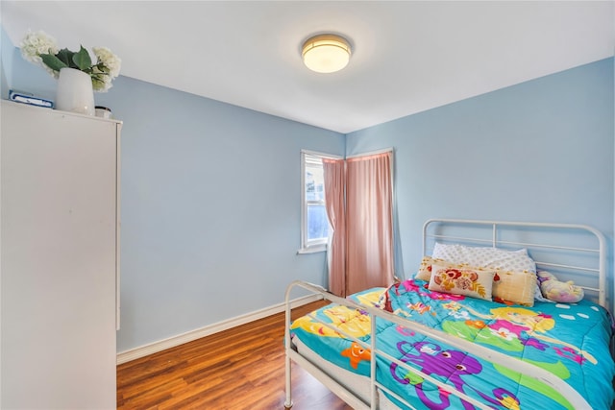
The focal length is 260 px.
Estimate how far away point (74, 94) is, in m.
1.286
